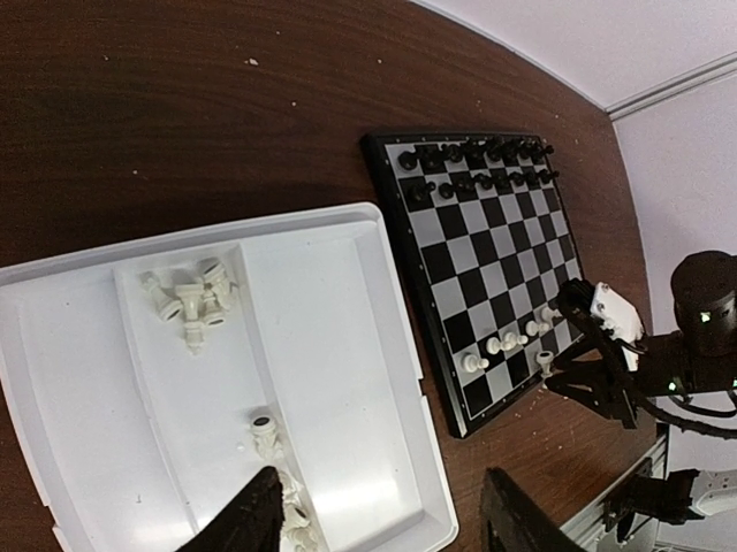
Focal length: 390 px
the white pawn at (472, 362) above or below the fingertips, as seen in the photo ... Above.
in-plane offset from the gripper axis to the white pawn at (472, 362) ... 0.079 m right, 0.112 m down.
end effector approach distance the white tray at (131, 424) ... 0.084 m.
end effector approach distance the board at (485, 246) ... 0.292 m.
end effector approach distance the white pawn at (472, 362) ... 0.214 m.
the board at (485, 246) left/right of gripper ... Right.
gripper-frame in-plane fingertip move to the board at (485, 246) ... 0.100 m right, 0.029 m down.
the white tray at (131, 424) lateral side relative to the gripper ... Left.
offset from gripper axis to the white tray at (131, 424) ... 0.161 m left, 0.077 m down.
